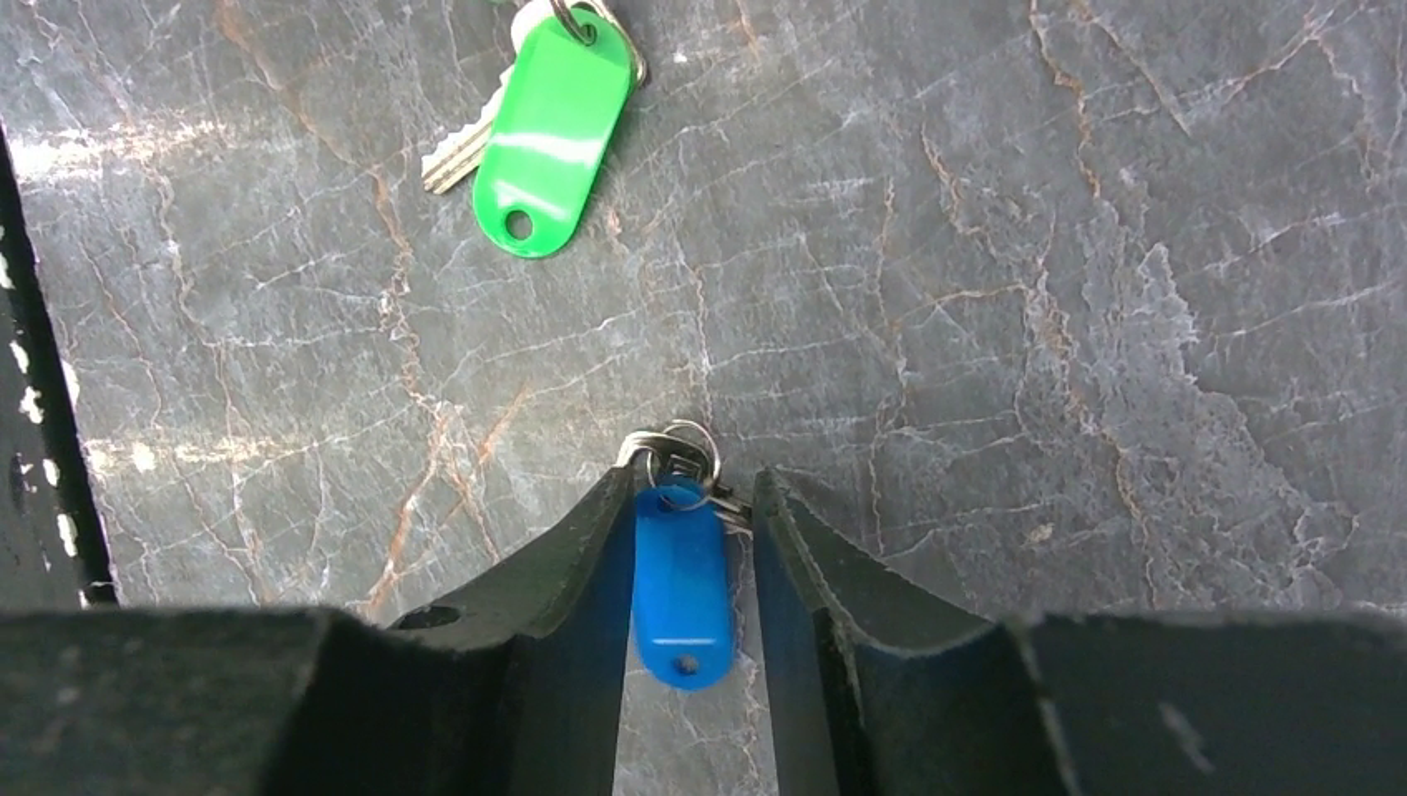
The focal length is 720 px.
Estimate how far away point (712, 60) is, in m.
0.14
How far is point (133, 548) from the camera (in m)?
0.18
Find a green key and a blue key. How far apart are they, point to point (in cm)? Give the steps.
Green key: at (573, 78), depth ≈ 13.7 cm
Blue key: at (681, 606), depth ≈ 14.7 cm
Offset in the image plane ≈ 10.6 cm
Depth offset = 14.7 - 13.7 = 1.0 cm
Straight-line distance = sqrt(offset in the image plane^2 + depth offset^2) = sqrt(10.6^2 + 1.0^2) = 10.6 cm
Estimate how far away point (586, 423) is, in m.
0.16
